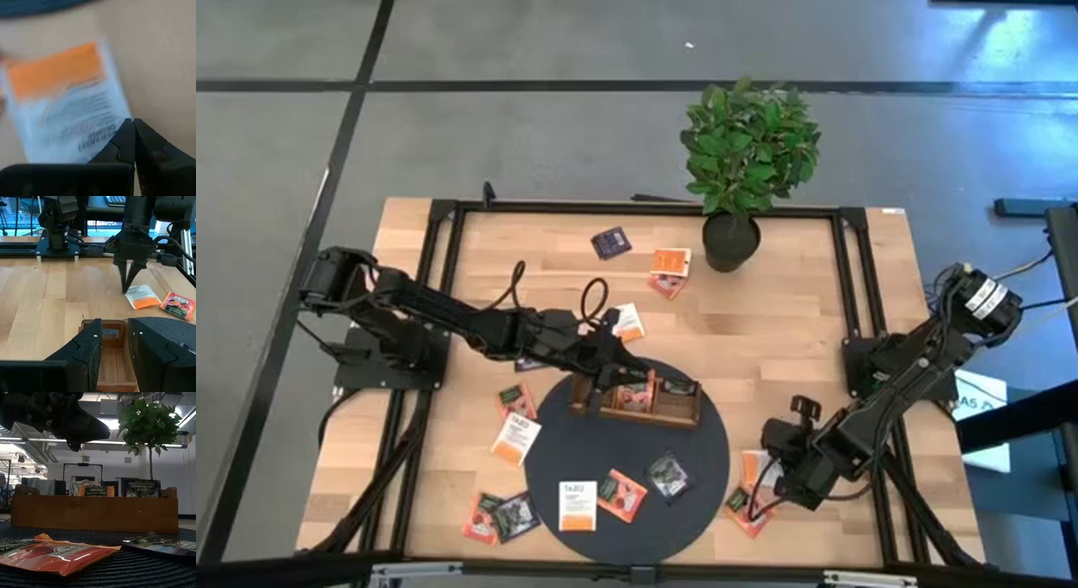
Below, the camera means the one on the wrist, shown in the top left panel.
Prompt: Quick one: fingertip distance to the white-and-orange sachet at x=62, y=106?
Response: About 2 in

